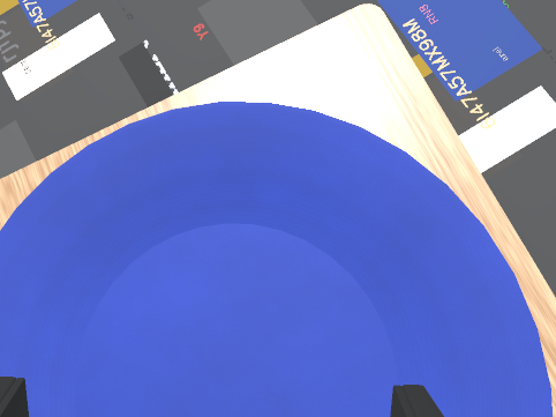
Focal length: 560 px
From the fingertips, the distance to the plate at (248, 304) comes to 3.6 inches.
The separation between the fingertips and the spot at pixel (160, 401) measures 3.6 inches.
